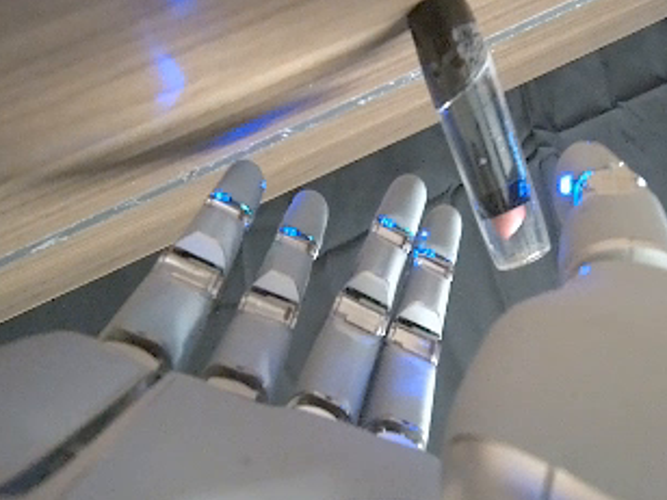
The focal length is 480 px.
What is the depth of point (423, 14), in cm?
13.7
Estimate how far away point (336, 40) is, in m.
0.14
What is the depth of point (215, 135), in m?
0.17
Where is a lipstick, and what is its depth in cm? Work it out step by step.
Location: (479, 146)
Opposite edges: (448, 139), (510, 119)
Apparent span = sqrt((510 - 448)^2 + (139 - 119)^2) = 65 px
Actual span: about 1.9 cm
Distance = focal length * actual span / apparent span = 480 * 1.9 / 65 = 14.0 cm
